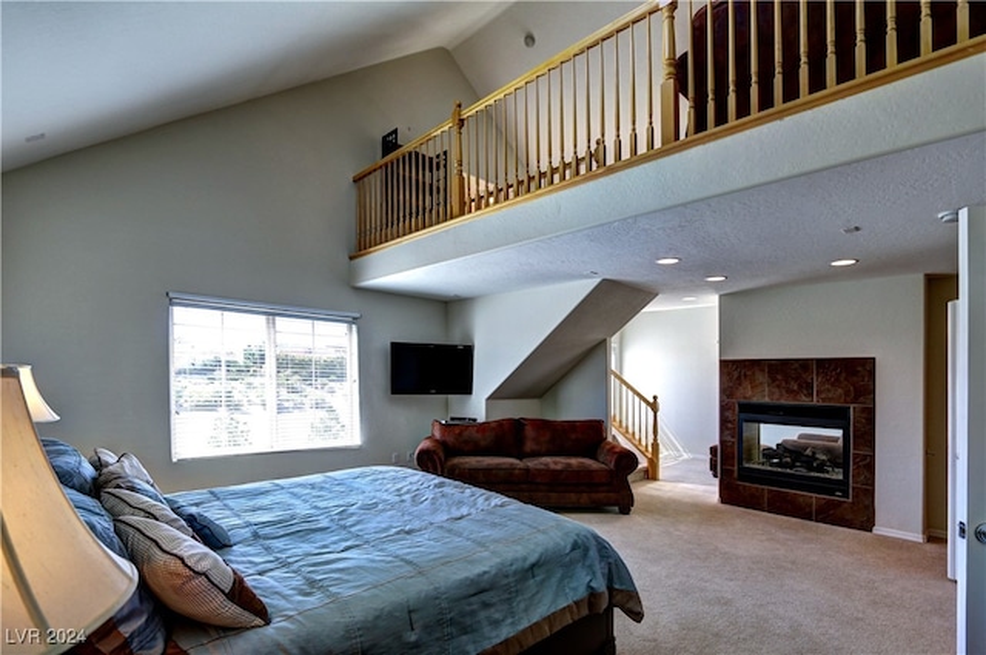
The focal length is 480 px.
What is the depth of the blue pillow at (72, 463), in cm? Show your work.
Edge pixels: (41, 440), (93, 495)
Physical span ~ 31.1 cm
Apparent span = sqrt((93 - 41)**2 + (495 - 440)**2) = 76 px
Distance from the camera = focal length * physical span / apparent span = 480 * 31.1 / 76 = 196.4 cm
